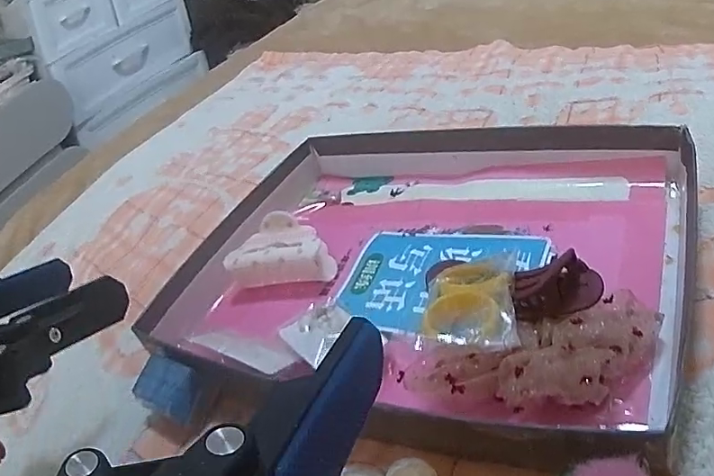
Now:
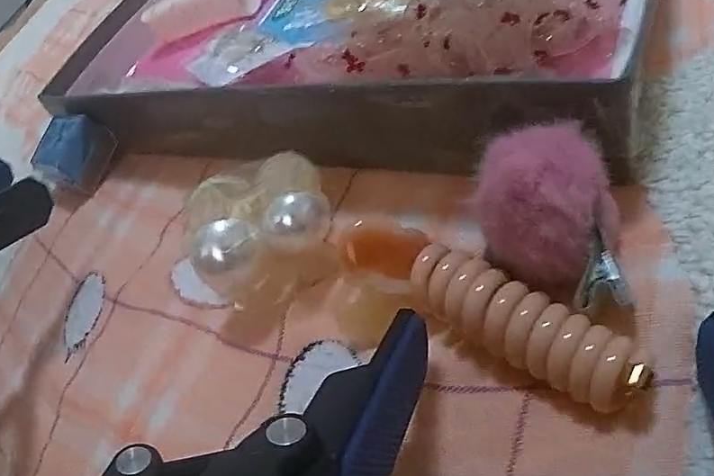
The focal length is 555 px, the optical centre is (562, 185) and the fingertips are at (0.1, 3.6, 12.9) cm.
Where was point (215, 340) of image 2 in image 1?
out of view
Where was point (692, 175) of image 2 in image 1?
[712, 472]
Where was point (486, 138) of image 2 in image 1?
[570, 464]
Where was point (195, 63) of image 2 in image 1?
[286, 330]
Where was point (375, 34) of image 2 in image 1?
[468, 359]
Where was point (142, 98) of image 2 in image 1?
[255, 375]
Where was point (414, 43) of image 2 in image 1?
[503, 373]
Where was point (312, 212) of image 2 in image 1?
out of view
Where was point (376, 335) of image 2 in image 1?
out of view
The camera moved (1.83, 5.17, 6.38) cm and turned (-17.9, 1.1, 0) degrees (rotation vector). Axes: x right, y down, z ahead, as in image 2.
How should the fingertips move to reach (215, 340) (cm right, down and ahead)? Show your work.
Match in image 1: out of view, so can't triangulate
Depth ≈ 13.5 cm
Right of the camera ≈ -10.2 cm
Down from the camera ≈ 4.6 cm
From the fingertips = (right, down, depth) − fingertips = (-10.2, 4.6, 13.5) − (0.1, 3.6, 12.9) = (-10.3, 1.0, 0.6) cm
If I closed now, would that point be between the fingertips? no
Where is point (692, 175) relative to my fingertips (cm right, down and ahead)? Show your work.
Match in image 1: (712, 472)
Lens distortion: too large to triangulate
Depth ≈ 15.4 cm
Right of the camera = (x − centre x) × depth / focal length = (692 − 562) × 15.4 / 555 = 3.6 cm
Down from the camera = (y − centre y) × depth / focal length = (175 − 185) × 15.4 / 555 = -0.3 cm
From the fingertips = (right, down, depth) − fingertips = (3.6, -0.3, 15.4) − (0.1, 3.6, 12.9) = (3.5, -3.9, 2.5) cm
If I closed now, would that point be between the fingertips? no
